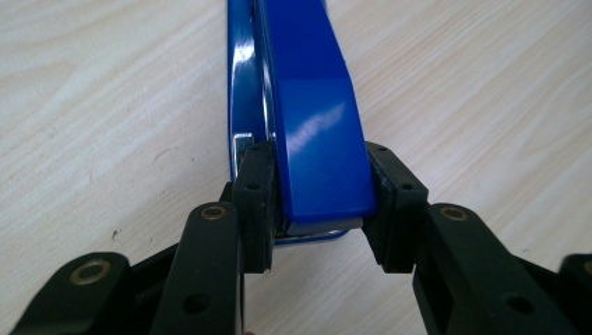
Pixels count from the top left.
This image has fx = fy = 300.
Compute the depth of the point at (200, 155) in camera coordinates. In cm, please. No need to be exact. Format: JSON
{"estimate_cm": 14}
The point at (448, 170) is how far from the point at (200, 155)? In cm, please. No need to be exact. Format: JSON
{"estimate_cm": 13}
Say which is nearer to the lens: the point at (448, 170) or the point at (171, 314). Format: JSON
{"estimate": "point at (171, 314)"}
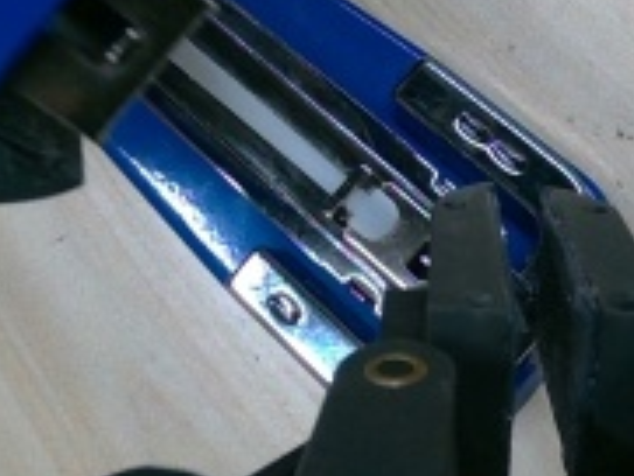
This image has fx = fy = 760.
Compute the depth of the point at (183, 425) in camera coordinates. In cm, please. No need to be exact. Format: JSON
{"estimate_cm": 15}
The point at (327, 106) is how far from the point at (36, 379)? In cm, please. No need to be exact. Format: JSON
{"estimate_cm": 8}
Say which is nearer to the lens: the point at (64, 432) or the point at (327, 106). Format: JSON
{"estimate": "point at (327, 106)"}
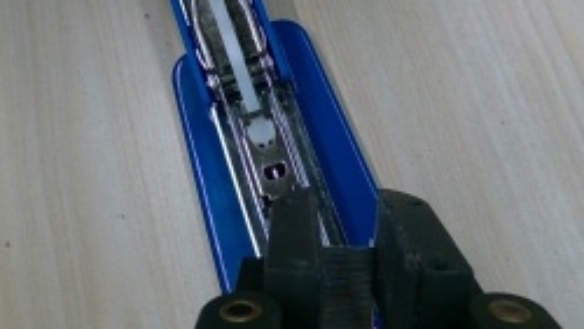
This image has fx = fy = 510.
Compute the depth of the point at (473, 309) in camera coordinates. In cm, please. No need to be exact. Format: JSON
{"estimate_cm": 7}
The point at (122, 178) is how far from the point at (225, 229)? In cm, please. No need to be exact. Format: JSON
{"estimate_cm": 5}
